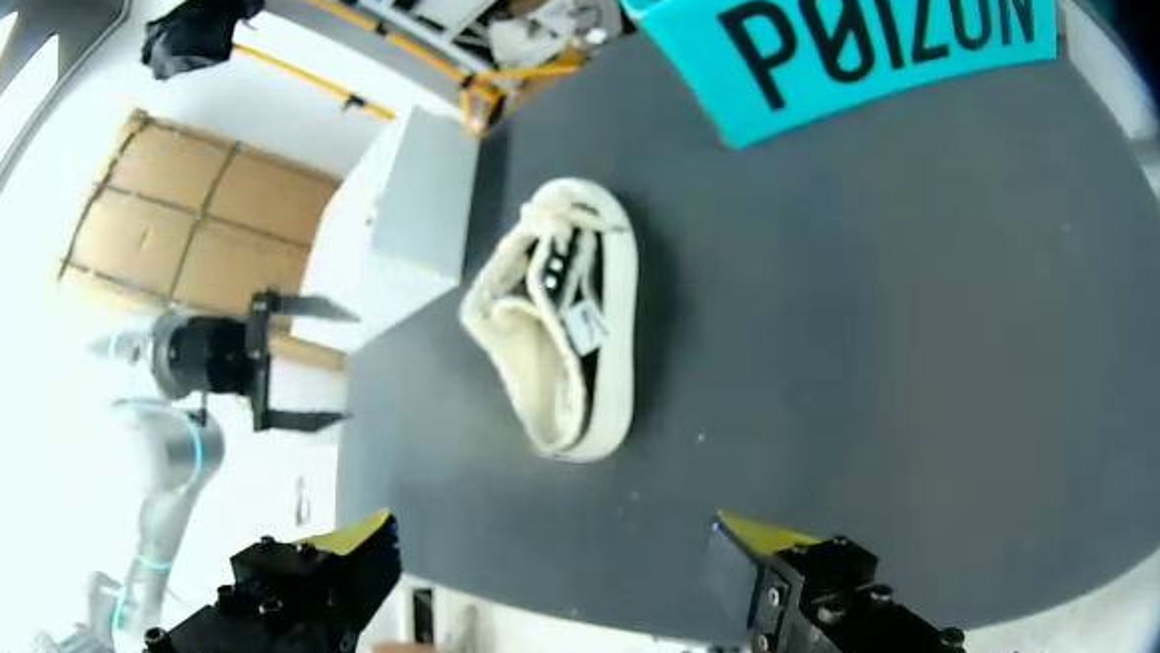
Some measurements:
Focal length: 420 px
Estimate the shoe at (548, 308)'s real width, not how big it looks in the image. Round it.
14 cm or so.
